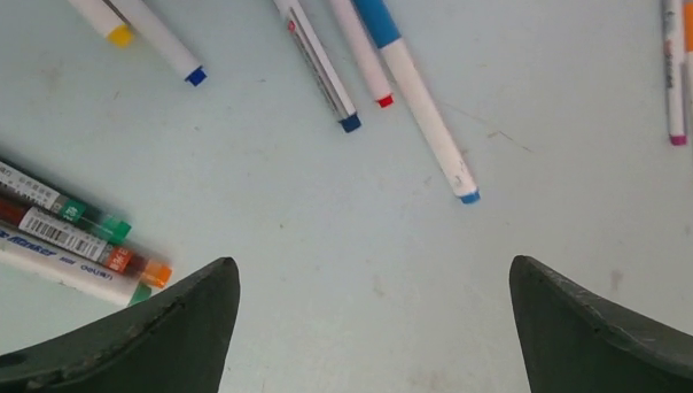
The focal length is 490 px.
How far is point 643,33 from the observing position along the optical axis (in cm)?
29.5

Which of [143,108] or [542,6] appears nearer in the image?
[143,108]

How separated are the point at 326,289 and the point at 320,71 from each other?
0.344 feet

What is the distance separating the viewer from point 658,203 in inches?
12.40

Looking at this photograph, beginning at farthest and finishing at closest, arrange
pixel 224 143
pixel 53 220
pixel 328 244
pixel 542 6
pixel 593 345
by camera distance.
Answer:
pixel 542 6
pixel 328 244
pixel 224 143
pixel 53 220
pixel 593 345

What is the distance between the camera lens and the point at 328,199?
0.797 feet

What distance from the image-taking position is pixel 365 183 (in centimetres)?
24.8

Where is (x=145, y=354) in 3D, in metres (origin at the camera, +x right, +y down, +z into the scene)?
(-0.037, 0.029, 0.092)

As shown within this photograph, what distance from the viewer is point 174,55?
20.8 cm

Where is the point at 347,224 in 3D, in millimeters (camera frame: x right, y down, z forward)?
(1, 14, 248)

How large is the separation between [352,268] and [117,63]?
5.47 inches

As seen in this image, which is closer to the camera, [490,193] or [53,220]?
[53,220]

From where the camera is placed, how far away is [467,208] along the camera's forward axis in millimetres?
269

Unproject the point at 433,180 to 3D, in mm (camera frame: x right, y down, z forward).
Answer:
(46, -8, 260)

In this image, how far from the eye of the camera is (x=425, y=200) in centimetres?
26.0

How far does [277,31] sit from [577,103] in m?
0.179

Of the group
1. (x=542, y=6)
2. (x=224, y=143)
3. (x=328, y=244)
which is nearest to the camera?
(x=224, y=143)

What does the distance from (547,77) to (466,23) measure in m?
0.060

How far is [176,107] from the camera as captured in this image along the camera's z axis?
0.713 feet

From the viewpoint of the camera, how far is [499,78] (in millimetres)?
266

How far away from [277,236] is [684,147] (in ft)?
0.913

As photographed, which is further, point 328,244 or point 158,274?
point 328,244

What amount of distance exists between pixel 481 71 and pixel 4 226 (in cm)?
22.8
